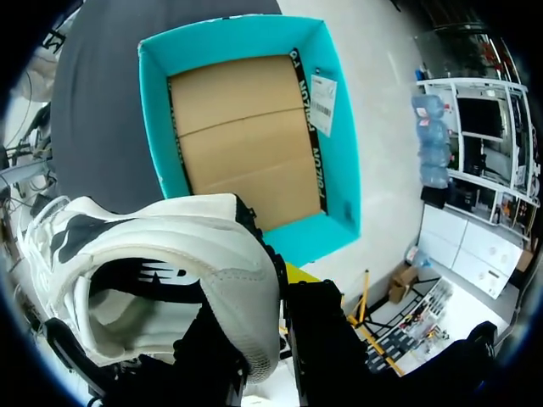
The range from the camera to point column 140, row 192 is 310 mm.
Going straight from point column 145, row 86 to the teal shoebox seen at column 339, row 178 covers 347 mm.
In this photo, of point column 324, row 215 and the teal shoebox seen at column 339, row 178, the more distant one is point column 324, row 215.
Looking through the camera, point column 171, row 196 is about 210 mm away.
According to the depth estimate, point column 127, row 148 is 277 mm from the camera.
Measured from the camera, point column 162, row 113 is 219 mm away.
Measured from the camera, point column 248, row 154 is 356 mm away.
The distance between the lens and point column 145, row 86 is 148 mm.
